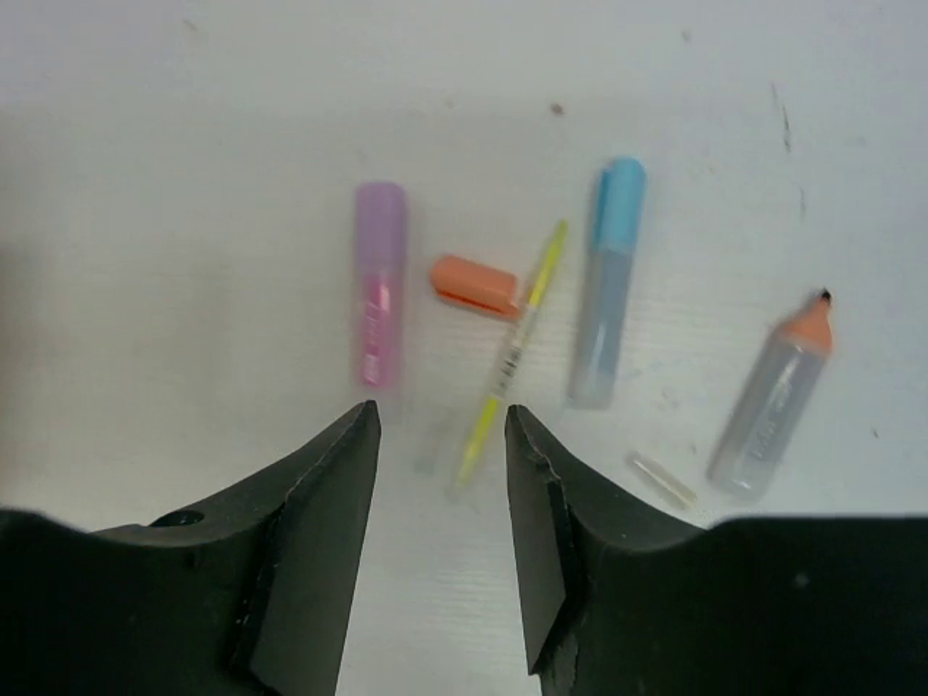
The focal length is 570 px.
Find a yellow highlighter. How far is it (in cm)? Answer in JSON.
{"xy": [519, 334], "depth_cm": 28.1}
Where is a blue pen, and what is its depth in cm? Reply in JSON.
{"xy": [619, 196], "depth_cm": 26.2}
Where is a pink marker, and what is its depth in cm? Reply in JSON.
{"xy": [379, 202], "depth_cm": 27.6}
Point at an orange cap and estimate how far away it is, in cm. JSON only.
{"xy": [466, 283], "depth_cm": 26.7}
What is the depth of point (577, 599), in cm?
6.2
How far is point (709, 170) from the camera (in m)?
0.28
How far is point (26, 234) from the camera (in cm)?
31.3
